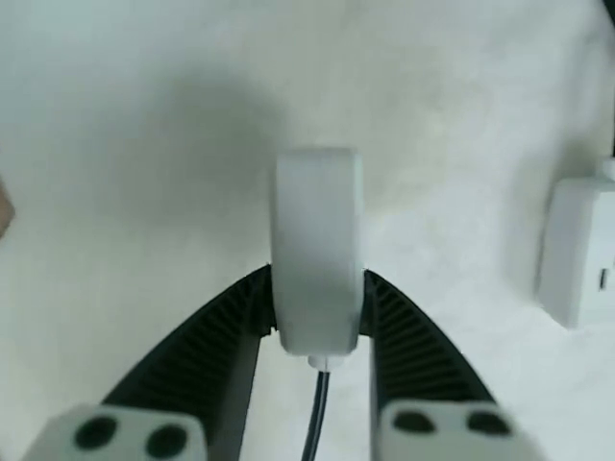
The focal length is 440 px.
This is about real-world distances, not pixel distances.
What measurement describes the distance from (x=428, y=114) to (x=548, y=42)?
0.043 m

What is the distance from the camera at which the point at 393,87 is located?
0.137 metres

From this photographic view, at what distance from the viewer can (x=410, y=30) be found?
0.133m

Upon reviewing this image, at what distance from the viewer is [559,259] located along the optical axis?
0.494 feet

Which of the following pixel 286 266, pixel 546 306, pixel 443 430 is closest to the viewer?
pixel 443 430

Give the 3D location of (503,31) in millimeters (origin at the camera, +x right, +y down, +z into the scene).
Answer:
(62, -60, 136)

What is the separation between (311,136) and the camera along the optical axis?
138 millimetres

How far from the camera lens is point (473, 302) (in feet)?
0.517

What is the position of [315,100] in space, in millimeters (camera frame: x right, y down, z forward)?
(4, -38, 135)

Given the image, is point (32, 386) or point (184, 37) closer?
point (184, 37)

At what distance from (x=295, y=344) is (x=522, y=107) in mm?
104

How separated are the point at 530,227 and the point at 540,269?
0.055 feet

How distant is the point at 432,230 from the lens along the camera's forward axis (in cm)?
15.0

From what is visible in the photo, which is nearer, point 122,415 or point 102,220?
point 122,415

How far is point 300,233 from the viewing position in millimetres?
111

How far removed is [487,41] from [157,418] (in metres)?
0.136

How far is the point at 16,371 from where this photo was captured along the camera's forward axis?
14.9cm

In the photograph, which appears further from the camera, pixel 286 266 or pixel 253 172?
pixel 253 172

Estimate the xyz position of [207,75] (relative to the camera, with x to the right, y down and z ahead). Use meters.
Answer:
(-0.028, -0.044, 0.130)

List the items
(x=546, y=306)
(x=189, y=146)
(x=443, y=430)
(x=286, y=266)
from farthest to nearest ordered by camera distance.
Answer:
(x=546, y=306)
(x=189, y=146)
(x=286, y=266)
(x=443, y=430)

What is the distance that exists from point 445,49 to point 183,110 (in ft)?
0.271

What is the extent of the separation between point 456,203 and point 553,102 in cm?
4.4

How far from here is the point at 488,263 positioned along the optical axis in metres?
0.154
